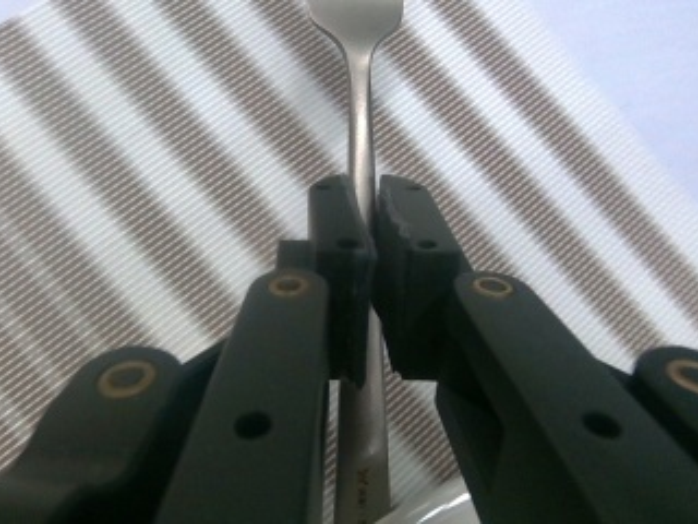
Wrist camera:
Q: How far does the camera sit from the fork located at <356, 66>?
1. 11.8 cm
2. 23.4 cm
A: 1
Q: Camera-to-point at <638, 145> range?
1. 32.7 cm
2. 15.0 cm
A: 2
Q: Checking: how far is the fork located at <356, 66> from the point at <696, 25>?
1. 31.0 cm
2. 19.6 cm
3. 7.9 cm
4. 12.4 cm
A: 4
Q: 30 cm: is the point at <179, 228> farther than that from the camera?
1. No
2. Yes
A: 1
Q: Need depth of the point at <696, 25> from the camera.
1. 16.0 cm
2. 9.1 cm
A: 1
